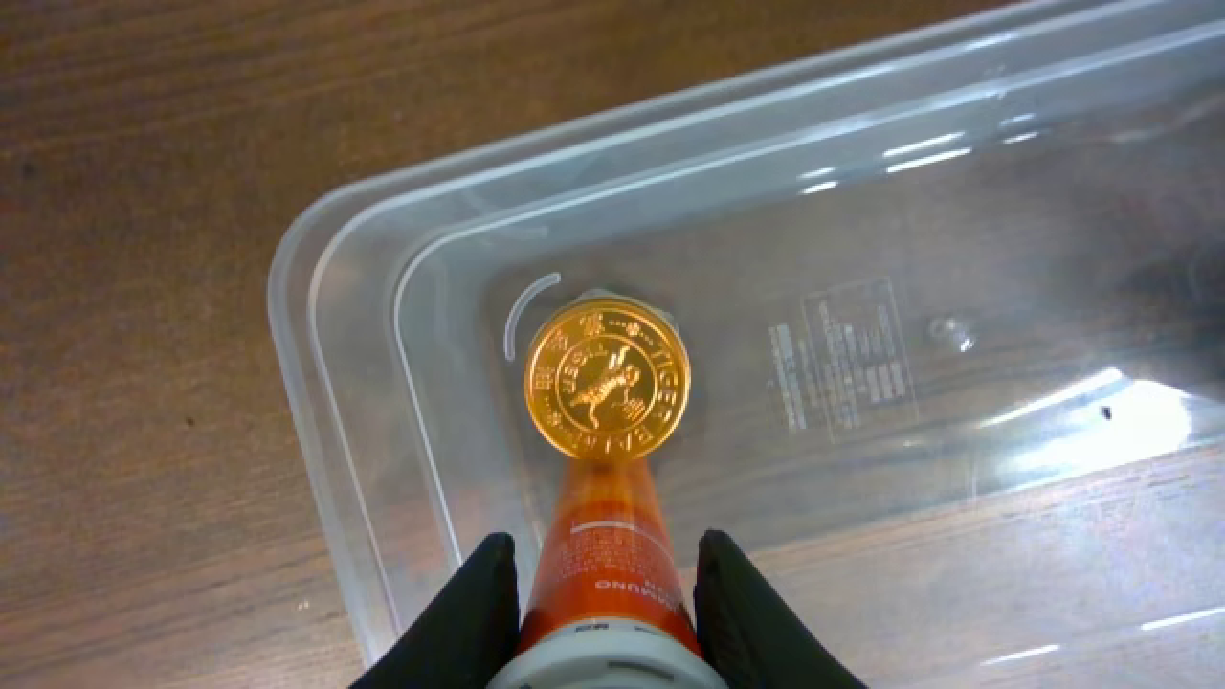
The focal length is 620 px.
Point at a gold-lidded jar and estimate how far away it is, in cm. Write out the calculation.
Position in the image: (605, 381)
Endpoints: (525, 377), (690, 377)
Apparent span = 690 - 525 = 165 px
True span ≈ 3.8 cm
Distance = focal length × true span / apparent span = 620 × 3.8 / 165 = 14.3 cm
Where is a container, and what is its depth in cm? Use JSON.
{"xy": [912, 213], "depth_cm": 19.7}
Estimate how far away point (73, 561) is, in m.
0.21
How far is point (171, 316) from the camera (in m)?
0.20
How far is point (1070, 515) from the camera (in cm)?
20.5
